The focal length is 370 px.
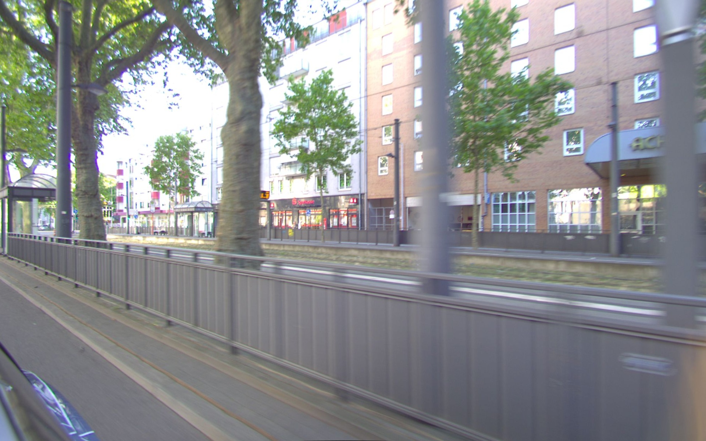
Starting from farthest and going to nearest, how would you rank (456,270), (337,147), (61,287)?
1. (337,147)
2. (456,270)
3. (61,287)

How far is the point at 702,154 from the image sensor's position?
115 inches

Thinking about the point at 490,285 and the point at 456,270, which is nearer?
the point at 490,285

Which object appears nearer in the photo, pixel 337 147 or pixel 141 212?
pixel 337 147

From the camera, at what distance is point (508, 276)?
34.1 ft

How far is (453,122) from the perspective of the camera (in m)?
2.28

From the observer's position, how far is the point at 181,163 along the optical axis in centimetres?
3580

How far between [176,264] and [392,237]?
11800 mm

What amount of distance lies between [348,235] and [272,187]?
25.1 meters

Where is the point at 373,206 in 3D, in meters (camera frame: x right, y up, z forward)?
(2.51, 1.22, 36.40)

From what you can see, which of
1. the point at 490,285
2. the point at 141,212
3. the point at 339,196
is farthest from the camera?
the point at 141,212

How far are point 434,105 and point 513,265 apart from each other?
11820mm

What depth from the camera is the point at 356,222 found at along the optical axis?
3655cm

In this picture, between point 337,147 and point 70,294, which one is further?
point 337,147

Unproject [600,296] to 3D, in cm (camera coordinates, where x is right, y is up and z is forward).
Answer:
(517, -153, 750)

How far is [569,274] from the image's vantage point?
10.7 metres

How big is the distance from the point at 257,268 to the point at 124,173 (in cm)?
8319

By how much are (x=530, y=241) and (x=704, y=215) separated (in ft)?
43.7

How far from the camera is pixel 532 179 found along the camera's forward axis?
2609cm

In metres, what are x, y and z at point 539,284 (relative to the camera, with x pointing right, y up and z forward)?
(4.80, -1.59, 9.16)

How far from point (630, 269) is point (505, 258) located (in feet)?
11.4

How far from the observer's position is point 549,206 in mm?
25691

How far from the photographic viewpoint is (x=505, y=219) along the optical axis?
27592mm
